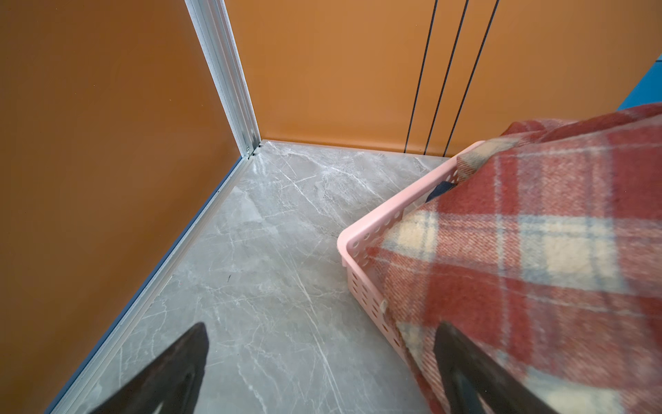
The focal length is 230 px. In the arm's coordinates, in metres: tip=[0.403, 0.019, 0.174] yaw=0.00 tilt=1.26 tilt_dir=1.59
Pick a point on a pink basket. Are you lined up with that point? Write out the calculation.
Pink basket: at (357, 236)
Spot straight below the gripper: (329, 401)
Error right in the picture ≈ 0.033 m
Error up in the picture ≈ 0.109 m
Picture right, in the arm's axes = (cos(yaw), sin(yaw)) = (cos(0.00), sin(0.00)) = (1.000, 0.000)
Picture up, in the arm's axes = (-sin(yaw), cos(yaw)) = (0.000, 1.000)
Move = error right × picture right + error up × picture up = 0.033 × (1.000, 0.000) + 0.109 × (0.000, 1.000) = (0.033, 0.109) m
New position = tip + move = (0.403, 0.019) + (0.033, 0.109) = (0.436, 0.128) m
Length of the move = √(0.033² + 0.109²) = 0.114 m
Lined up (within 0.02 m)? 0.114 ≥ 0.02, so no
